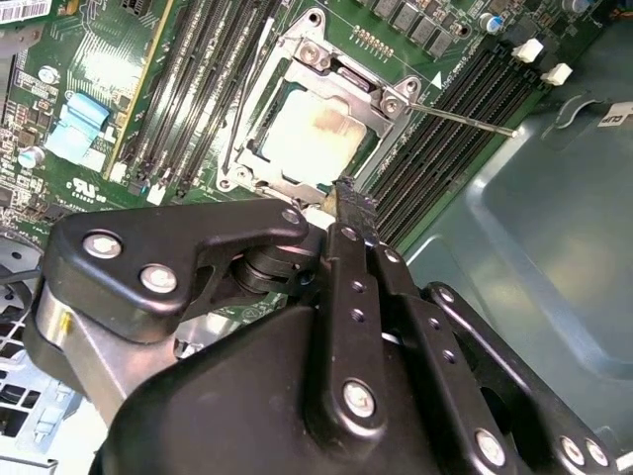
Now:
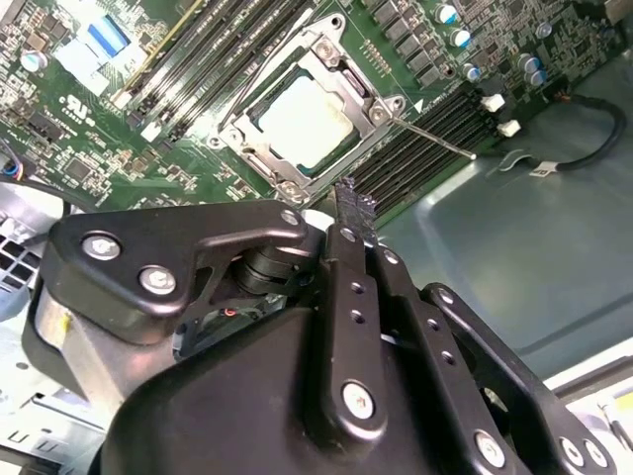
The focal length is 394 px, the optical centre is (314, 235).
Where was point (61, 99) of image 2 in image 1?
[68, 184]
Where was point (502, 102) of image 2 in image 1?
[540, 47]
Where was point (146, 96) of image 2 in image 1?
[142, 159]
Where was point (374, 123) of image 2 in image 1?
[389, 116]
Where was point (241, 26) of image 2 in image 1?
[213, 57]
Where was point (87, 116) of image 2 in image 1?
[96, 193]
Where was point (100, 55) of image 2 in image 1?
[87, 132]
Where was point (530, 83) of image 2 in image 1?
[572, 11]
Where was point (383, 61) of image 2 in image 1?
[381, 44]
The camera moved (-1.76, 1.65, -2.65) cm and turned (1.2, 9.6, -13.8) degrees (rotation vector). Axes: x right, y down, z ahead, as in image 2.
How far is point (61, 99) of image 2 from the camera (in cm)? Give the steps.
Same point in image 1: (68, 184)
Lens distortion: small
With the camera's turn undone = (68, 184) rotated by (-1.2, -9.6, 13.8) degrees = (-11, 113)
Shift in x = -11 − 61 = -72 px
Pixels from centre = -11 − 314 = -325 px
Depth = (focal length × move right − pixels from centre × move ahead) / shift = (394 × (-1.76) − (-325) × (-2.65)) / (-72) = (-693.44 − 861.25) / (-72) = -1554.69 / (-72) = 21.6 cm
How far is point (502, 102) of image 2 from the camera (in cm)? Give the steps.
Same point in image 1: (540, 47)
Lens distortion: small
With the camera's turn undone = (540, 47) rotated by (-1.2, -9.6, 13.8) degrees = (491, 118)
Shift in y = 118 − 102 = 16 px
Pixels from centre = 118 − 235 = -117 px
Depth = (focal length × move down − pixels from centre × move ahead) / shift = (394 × 1.65 − (-117) × (-2.65)) / 16 = (650.1 − 310.05) / 16 = 340.05 / 16 = 21.3 cm
